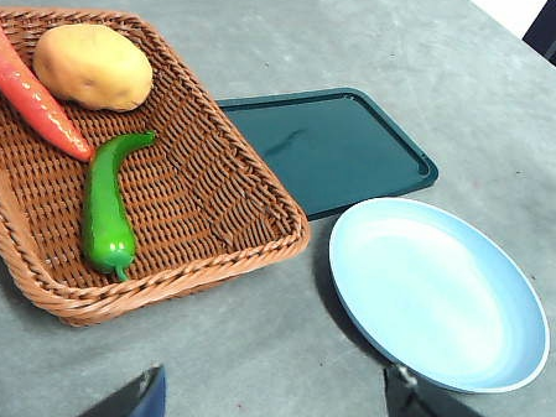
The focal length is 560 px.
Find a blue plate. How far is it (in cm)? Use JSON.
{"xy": [516, 331], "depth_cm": 49.0}
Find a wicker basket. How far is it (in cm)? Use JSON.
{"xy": [22, 236], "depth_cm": 30.6}
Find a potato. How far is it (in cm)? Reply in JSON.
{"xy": [93, 66], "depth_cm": 43.0}
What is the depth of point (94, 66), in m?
0.43
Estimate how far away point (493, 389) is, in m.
0.42
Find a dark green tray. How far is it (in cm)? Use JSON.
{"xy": [331, 145], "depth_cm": 57.8}
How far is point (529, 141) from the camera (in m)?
0.75
